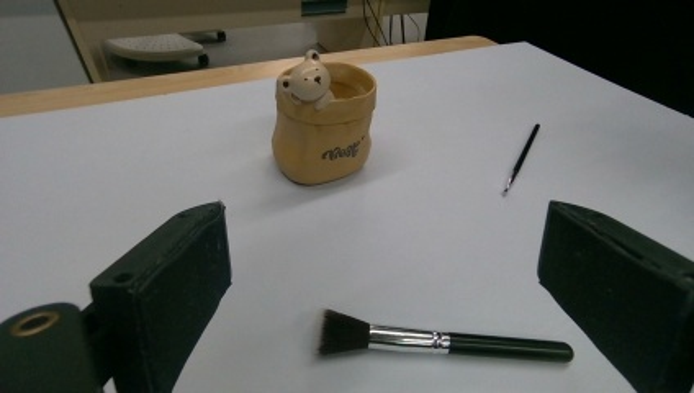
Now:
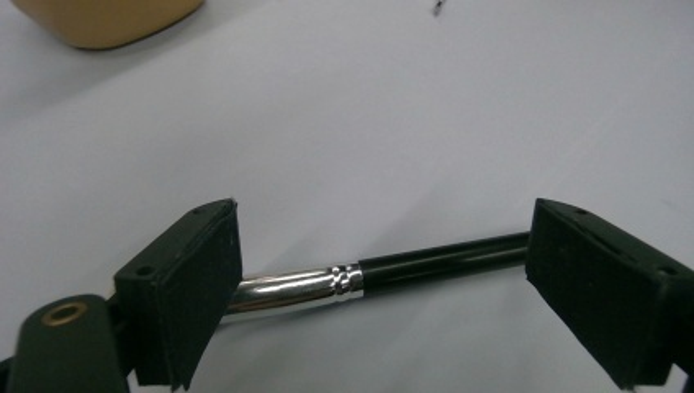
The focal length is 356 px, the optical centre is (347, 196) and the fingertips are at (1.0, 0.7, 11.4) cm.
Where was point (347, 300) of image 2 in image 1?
[437, 354]
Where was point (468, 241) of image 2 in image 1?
[514, 337]
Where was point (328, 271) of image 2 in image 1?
[430, 332]
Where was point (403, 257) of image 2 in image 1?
[473, 337]
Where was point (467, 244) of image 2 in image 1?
[514, 339]
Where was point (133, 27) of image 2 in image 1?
[327, 177]
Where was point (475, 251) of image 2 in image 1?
[519, 343]
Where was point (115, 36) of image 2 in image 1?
[314, 178]
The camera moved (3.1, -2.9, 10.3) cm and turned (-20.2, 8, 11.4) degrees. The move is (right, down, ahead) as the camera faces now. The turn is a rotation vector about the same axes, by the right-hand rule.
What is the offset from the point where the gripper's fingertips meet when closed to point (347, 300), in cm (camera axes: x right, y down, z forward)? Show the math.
In image 1: (437, 354)
Lens distortion: small
Without the rotation = (437, 354) rotated by (20.2, -8, -11.4) degrees = (395, 204)
Disparity in y = 204 - 300 = -96 px
Pixels from centre = 204 - 196 = 8 px
Depth = (focal length * move down - pixels from centre * move ahead) / disparity = (356 * (-2.9) - 8 * 10.3) / (-96) = (-1032.4 - 82.4) / (-96) = -1114.8 / (-96) = 11.6 cm
Right of the camera = (x - centre x) * depth / focal length = (347 - 347) * 11.6 / 356 = 0.0 cm
Down from the camera = (y - centre y) * depth / focal length = (300 - 196) * 11.6 / 356 = 3.4 cm
Offset = (right, down, depth) - fingertips = (0.0, 3.4, 11.6) - (1.0, 0.7, 11.4) = (-1.0, 2.7, 0.2) cm
Would closing now pinch that exact spot? no
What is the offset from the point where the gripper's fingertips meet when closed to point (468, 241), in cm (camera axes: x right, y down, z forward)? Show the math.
In image 1: (514, 337)
Lens distortion: small
Without the rotation = (514, 337) rotated by (20.2, -8, -11.4) degrees = (459, 175)
Disparity in y = 175 - 241 = -66 px
Pixels from centre = 175 - 196 = -21 px
Depth = (focal length * move down - pixels from centre * move ahead) / disparity = (356 * (-2.9) - (-21) * 10.3) / (-66) = (-1032.4 - (-216.3)) / (-66) = -816.1 / (-66) = 12.4 cm
Right of the camera = (x - centre x) * depth / focal length = (468 - 347) * 12.4 / 356 = 4.2 cm
Down from the camera = (y - centre y) * depth / focal length = (241 - 196) * 12.4 / 356 = 1.6 cm
Offset = (right, down, depth) - fingertips = (4.2, 1.6, 12.4) - (1.0, 0.7, 11.4) = (3.2, 0.9, 1.0) cm
Would closing now pinch that exact spot? maybe
